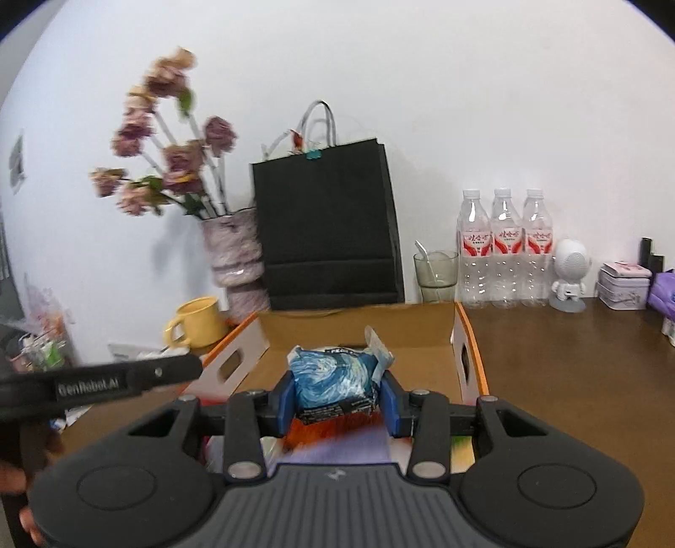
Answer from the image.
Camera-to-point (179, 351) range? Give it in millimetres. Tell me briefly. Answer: Roughly 545 mm from the viewpoint.
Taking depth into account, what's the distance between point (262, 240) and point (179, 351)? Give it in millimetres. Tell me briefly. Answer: Just about 271 mm.
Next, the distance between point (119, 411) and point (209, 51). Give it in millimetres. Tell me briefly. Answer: Just about 828 mm.
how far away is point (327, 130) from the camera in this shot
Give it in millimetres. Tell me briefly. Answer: Close to 574 mm.
